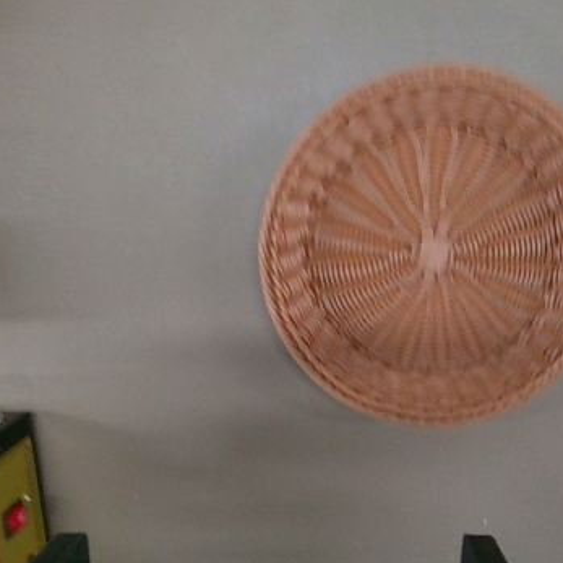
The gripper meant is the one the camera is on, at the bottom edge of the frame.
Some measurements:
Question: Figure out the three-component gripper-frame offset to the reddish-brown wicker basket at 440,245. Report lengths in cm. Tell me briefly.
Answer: 11.5 cm right, 7.1 cm up and 41.1 cm forward, gripper frame.

